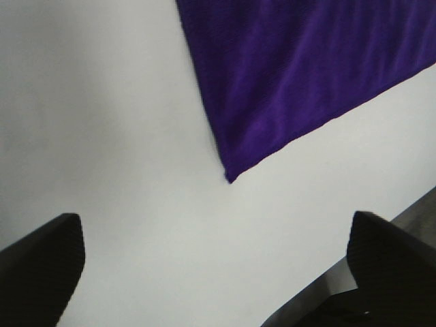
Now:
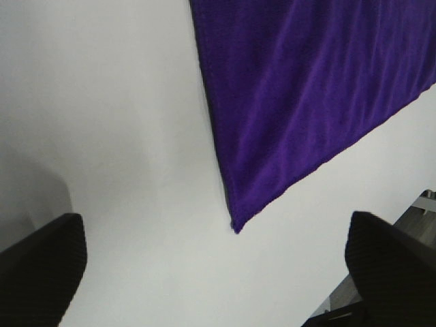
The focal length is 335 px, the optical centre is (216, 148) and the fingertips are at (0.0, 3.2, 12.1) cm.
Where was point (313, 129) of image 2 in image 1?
[316, 83]
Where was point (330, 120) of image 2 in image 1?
[337, 74]
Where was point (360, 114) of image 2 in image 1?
[378, 68]
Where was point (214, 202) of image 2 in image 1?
[206, 154]
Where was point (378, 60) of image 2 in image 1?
[400, 8]
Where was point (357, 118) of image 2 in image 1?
[374, 71]
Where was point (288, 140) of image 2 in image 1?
[285, 95]
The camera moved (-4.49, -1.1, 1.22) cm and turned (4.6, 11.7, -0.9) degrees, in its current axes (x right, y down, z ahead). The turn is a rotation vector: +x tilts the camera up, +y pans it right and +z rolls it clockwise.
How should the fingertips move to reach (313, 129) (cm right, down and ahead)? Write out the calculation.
Match in image 1: (316, 83)
Lens distortion: small
Corrected for the turn = (316, 83) rotated by (-4.6, -11.7, 0.9) degrees = (245, 114)
Parallax in x = 245 - 313 = -68 px
Pixels from centre = 245 - 216 = 29 px
Depth = (focal length * move right - pixels from centre * move ahead) / parallax = (335 * (-4.49) - 29 * 1.22) / (-68) = (-1504.15 - 35.38) / (-68) = -1539.53 / (-68) = 22.6 cm
Right of the camera = (x - centre x) * depth / focal length = (313 - 216) * 22.6 / 335 = 6.5 cm
Down from the camera = (y - centre y) * depth / focal length = (129 - 148) * 22.6 / 335 = -1.3 cm
Offset = (right, down, depth) - fingertips = (6.5, -1.3, 22.6) - (0.0, 3.2, 12.1) = (6.5, -4.5, 10.5) cm
Between the fingers? no
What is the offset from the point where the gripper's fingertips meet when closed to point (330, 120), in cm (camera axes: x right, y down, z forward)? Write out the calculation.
Match in image 1: (337, 74)
Lens distortion: small
Corrected for the turn = (337, 74) rotated by (-4.6, -11.7, 0.9) degrees = (264, 106)
Parallax in x = 264 - 330 = -66 px
Pixels from centre = 264 - 216 = 48 px
Depth = (focal length * move right - pixels from centre * move ahead) / parallax = (335 * (-4.49) - 48 * 1.22) / (-66) = (-1504.15 - 58.56) / (-66) = -1562.71 / (-66) = 23.7 cm
Right of the camera ~ 7.9 cm
Down from the camera ~ -1.9 cm
Offset = (right, down, depth) - fingertips = (7.9, -1.9, 23.7) - (0.0, 3.2, 12.1) = (7.9, -5.1, 11.6) cm
Between the fingers? no
